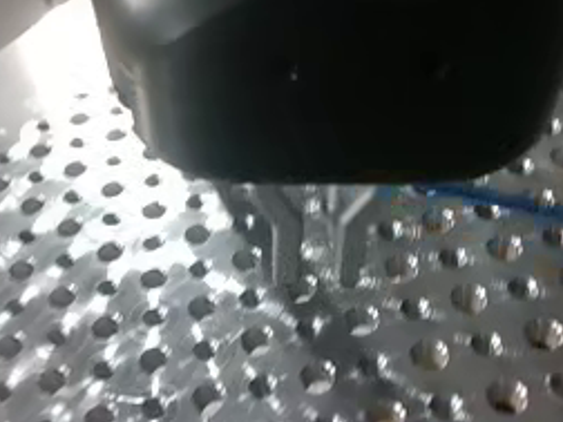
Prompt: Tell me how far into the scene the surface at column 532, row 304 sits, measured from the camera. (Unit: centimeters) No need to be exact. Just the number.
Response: 18

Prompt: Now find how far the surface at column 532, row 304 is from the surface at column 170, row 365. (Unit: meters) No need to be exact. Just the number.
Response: 0.10

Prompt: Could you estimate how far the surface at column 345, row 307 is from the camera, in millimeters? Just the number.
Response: 184

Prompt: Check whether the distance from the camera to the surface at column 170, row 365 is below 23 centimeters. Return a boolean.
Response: true

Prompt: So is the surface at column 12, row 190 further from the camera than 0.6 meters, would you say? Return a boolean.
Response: false

